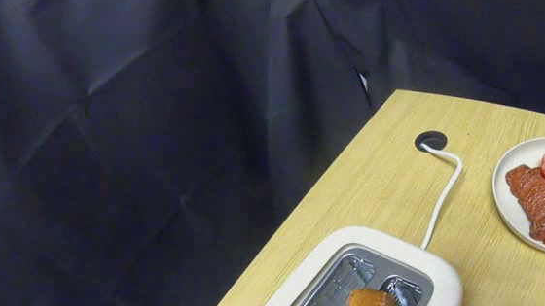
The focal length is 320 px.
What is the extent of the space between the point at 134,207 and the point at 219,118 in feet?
1.101

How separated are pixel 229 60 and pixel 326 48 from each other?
0.282 metres

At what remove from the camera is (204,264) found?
2.721 feet

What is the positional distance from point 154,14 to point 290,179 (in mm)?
678

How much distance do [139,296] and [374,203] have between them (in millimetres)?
649

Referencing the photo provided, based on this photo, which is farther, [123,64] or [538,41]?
[123,64]

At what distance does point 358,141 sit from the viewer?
0.605 metres

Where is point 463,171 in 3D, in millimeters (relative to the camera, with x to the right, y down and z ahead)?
(288, 25, 424)

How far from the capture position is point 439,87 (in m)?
0.811

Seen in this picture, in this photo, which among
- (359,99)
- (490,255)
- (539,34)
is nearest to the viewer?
(490,255)

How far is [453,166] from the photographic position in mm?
442

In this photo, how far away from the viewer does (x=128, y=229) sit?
69.5cm

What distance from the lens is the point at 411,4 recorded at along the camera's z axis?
0.670 metres

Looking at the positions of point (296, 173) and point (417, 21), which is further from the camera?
point (296, 173)

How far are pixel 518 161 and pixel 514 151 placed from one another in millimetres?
20

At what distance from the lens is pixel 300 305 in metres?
0.214

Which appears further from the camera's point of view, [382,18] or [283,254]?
[382,18]

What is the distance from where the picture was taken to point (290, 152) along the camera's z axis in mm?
951

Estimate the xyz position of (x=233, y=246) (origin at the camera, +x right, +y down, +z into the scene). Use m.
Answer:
(-0.124, 0.302, 0.891)

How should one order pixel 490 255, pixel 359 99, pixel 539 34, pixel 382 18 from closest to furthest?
pixel 490 255 → pixel 539 34 → pixel 382 18 → pixel 359 99

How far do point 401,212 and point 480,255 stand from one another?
141mm

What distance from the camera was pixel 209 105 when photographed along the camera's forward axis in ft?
2.695

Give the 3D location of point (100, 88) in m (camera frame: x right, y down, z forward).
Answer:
(-0.390, -0.174, 0.624)
